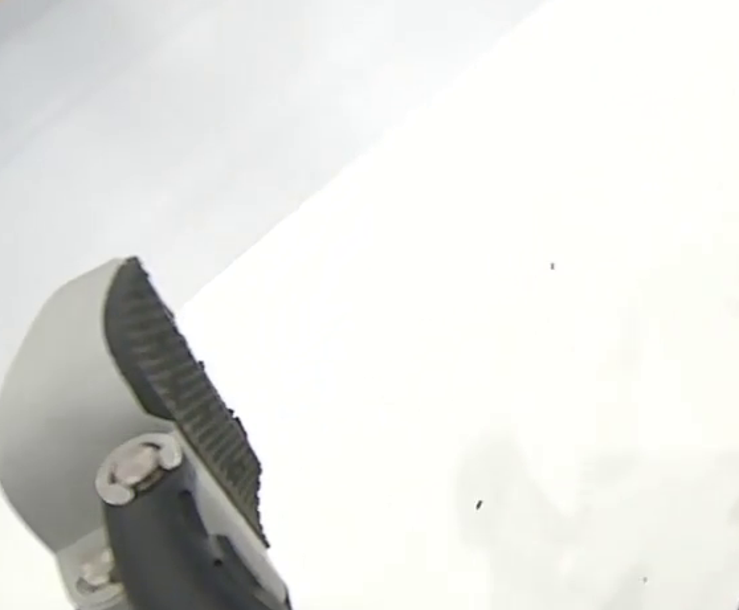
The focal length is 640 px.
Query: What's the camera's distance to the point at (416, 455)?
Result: about 27.3 centimeters
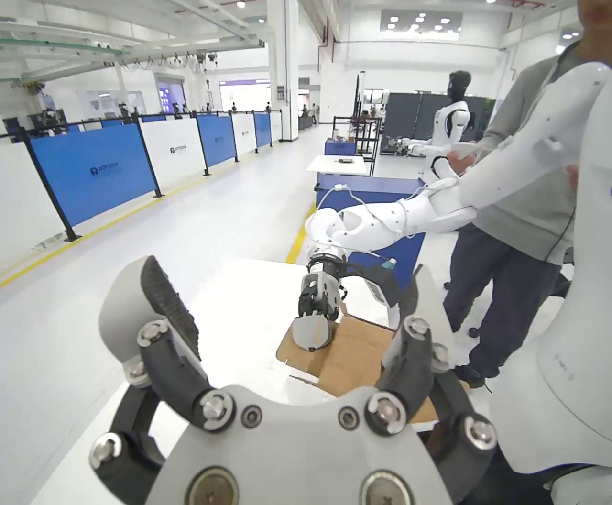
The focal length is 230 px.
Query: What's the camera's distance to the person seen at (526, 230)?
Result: about 69.1 centimeters
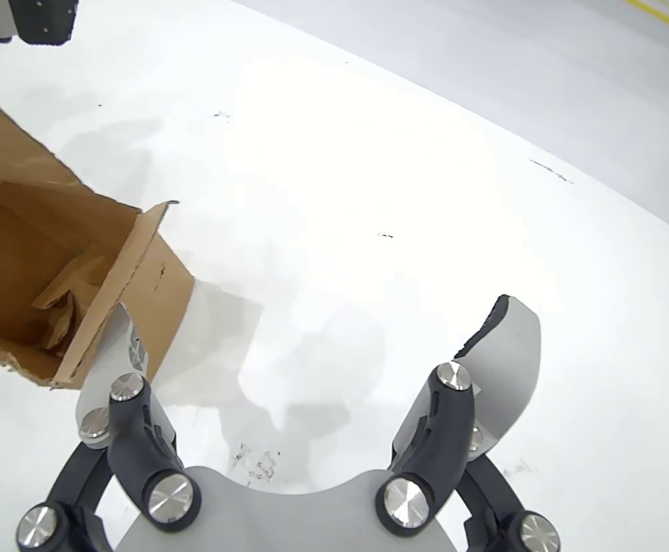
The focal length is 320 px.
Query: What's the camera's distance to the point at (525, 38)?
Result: about 145.1 centimeters
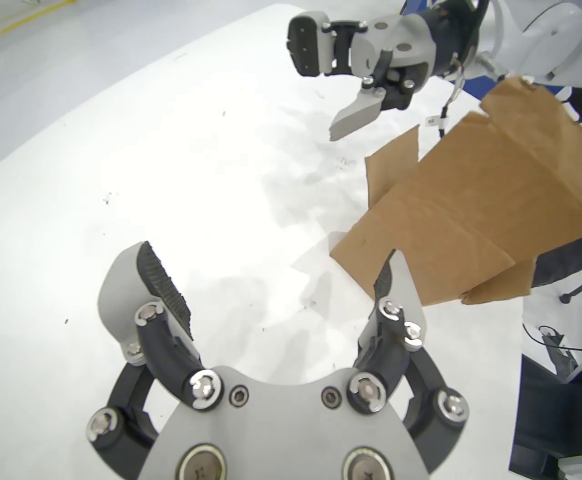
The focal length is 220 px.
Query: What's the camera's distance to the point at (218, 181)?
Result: about 23.7 centimeters
